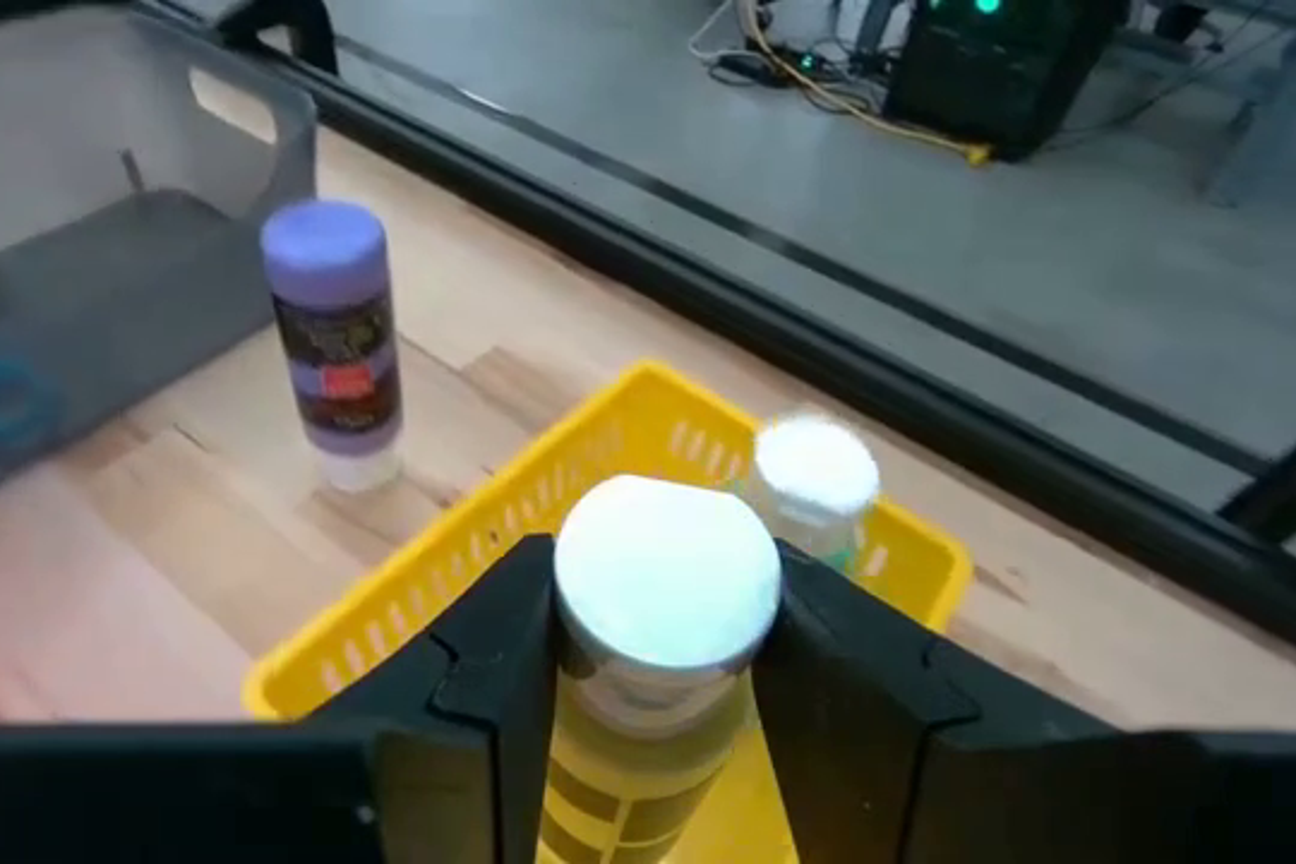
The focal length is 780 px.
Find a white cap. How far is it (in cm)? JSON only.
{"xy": [812, 459], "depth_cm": 16.8}
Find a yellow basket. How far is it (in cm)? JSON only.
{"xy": [658, 430], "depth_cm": 25.5}
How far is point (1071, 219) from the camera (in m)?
2.23
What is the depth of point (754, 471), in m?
0.17
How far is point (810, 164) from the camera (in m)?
2.32
